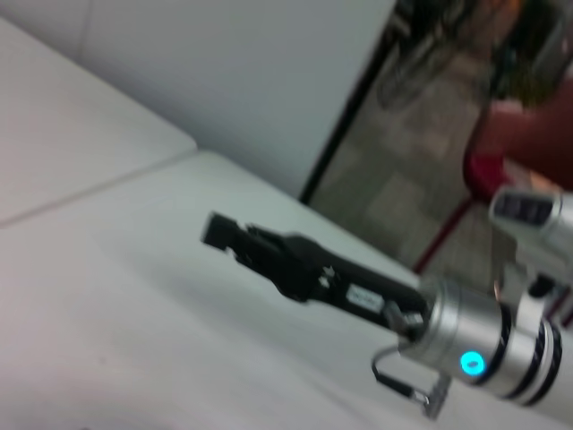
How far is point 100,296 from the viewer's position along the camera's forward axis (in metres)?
0.420

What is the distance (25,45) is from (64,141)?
25.5 centimetres

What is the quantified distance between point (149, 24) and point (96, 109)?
0.136m

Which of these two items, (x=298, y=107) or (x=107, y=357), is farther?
(x=298, y=107)

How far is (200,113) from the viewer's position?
73.9cm

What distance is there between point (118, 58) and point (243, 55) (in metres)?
0.184

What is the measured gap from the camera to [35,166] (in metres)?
0.526

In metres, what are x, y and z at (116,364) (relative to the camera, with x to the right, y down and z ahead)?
(-0.111, 0.100, 0.373)

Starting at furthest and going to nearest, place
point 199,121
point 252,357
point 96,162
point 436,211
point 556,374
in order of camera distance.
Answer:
point 436,211, point 199,121, point 96,162, point 252,357, point 556,374

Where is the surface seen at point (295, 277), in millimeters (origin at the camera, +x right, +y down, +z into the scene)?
(10, 39, 351)

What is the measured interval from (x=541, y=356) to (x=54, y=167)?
1.478 ft

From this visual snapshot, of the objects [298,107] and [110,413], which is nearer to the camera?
[110,413]

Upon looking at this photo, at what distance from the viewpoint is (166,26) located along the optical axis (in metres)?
0.711

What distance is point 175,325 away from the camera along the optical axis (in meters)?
0.427

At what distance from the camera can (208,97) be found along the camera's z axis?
727mm

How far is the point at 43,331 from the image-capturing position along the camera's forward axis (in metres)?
0.370

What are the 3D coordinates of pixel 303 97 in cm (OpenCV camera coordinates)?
(3.0, -15.2, 69.1)

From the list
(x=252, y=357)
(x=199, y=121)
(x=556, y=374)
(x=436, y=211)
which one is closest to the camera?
(x=556, y=374)

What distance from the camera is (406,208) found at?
226.6 centimetres

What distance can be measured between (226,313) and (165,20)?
1.404 ft

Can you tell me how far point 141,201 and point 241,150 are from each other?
8.59 inches

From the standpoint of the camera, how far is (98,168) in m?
0.570

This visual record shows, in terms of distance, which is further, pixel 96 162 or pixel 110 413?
pixel 96 162
